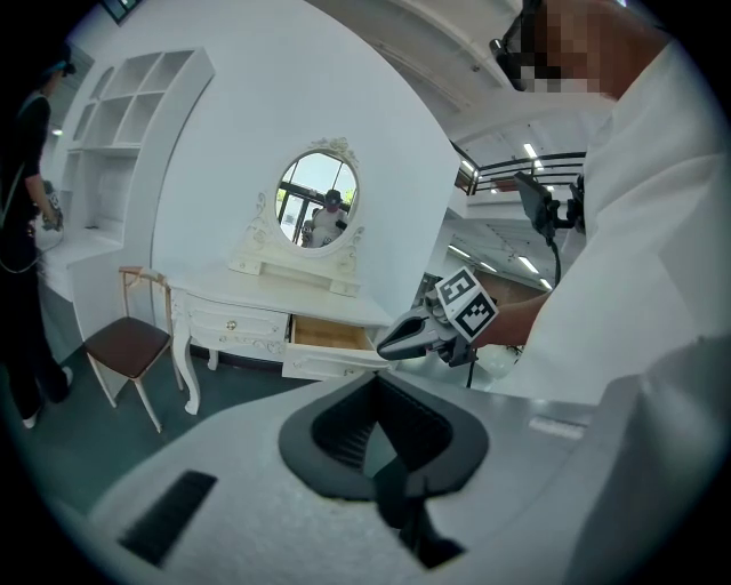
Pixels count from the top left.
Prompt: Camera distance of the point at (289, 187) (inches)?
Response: 33.0 in

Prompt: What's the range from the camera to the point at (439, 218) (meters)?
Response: 1.236 m

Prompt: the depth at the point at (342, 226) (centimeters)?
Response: 101.1 cm

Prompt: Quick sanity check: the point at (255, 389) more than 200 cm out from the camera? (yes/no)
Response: No

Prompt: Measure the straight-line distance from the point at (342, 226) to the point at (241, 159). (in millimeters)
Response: 700 mm

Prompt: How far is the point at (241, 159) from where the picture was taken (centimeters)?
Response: 66.1 cm

